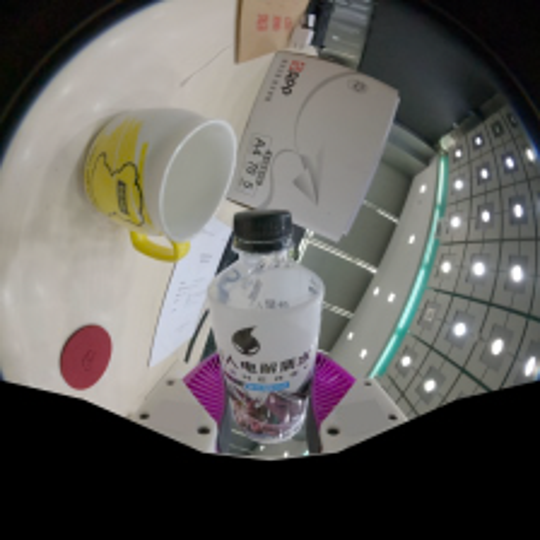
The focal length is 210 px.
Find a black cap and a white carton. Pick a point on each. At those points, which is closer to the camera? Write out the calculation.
Black cap: at (256, 232), depth ≈ 8.9 cm
White carton: at (312, 145), depth ≈ 28.1 cm
Depths: 8.9 < 28.1
Closer to the camera: black cap
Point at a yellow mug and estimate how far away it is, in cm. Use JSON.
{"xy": [165, 172], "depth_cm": 8.0}
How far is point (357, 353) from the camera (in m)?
3.899
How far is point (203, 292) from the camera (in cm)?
47.3
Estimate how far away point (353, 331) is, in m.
4.681
